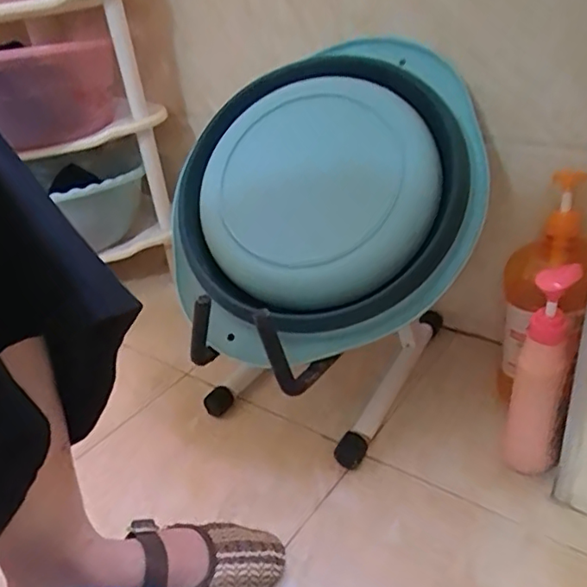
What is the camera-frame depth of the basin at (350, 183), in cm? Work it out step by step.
Edge pixels: (334, 46), (334, 358)
Physical size across the line of sight ≈ 36.9 cm
Apparent size = 358 − 46 = 312 px
Focal length ≈ 570 px
Distance = focal length × physical size / apparent size = 570 × 36.9 / 312 = 67.4 cm
